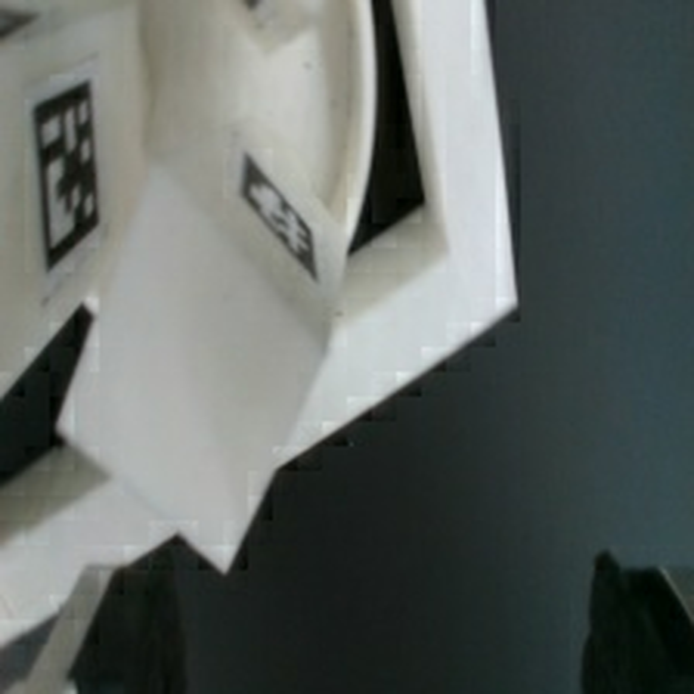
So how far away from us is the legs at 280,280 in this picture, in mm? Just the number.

92

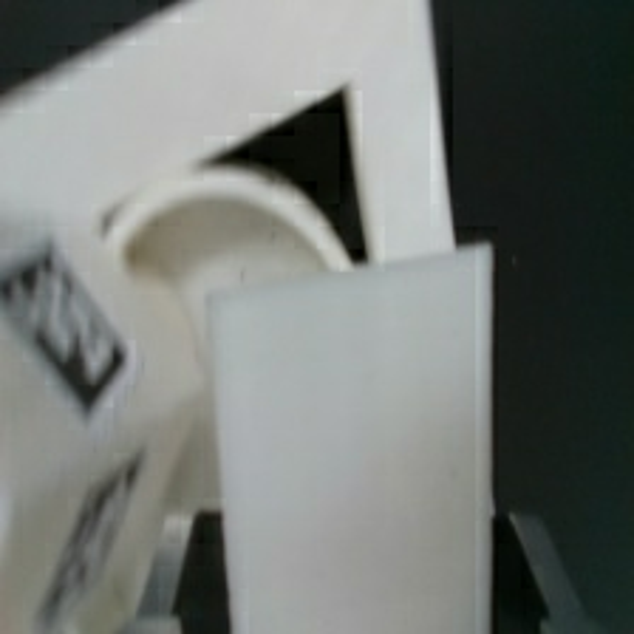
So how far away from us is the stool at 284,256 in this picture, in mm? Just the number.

140

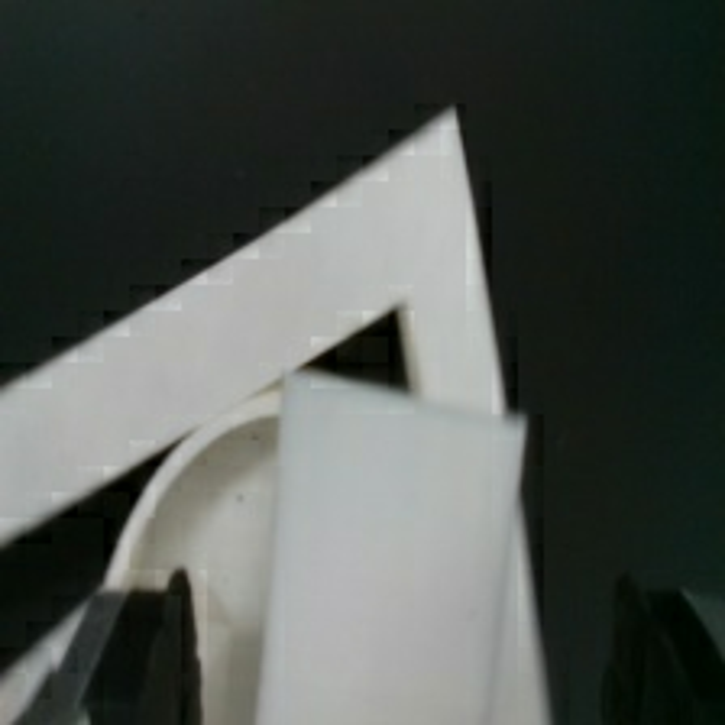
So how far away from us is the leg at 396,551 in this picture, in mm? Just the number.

72

